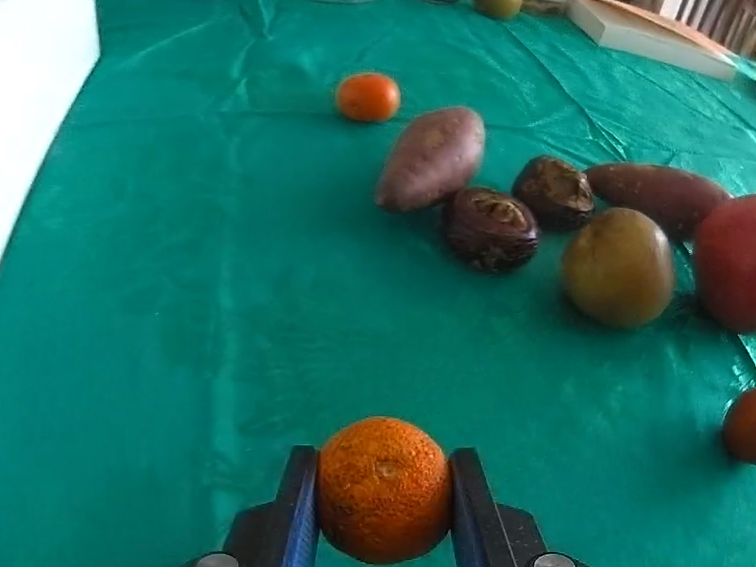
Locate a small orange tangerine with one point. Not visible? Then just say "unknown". x=384, y=490
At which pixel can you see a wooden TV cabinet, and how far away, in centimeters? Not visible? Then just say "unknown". unknown
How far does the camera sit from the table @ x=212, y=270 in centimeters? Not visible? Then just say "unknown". 20.9 cm
